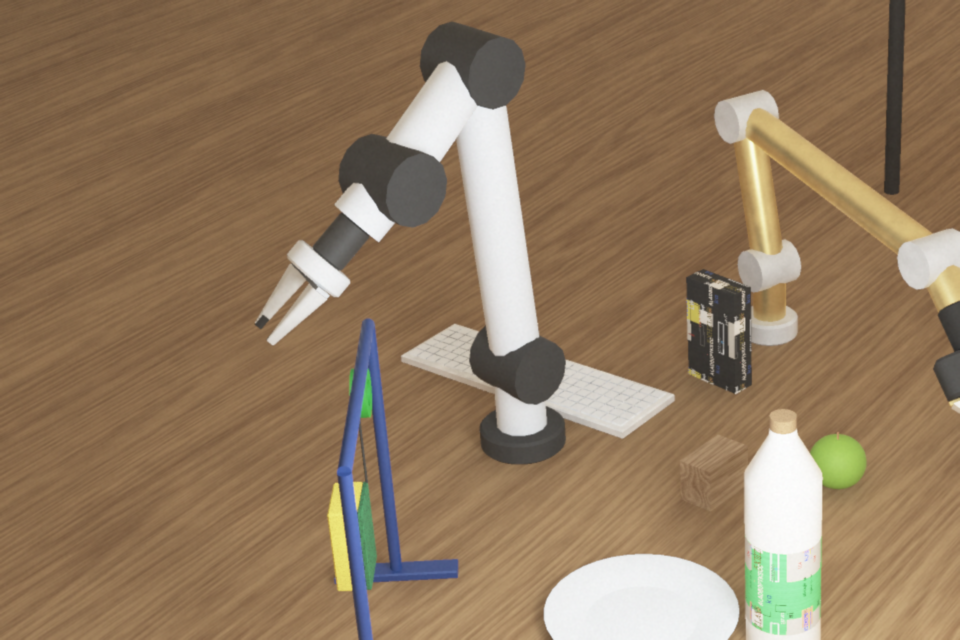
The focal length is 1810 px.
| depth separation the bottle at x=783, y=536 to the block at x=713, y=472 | 1.2ft |
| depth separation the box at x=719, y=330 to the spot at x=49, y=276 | 1.9ft |
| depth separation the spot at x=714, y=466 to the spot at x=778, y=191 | 3.1ft |
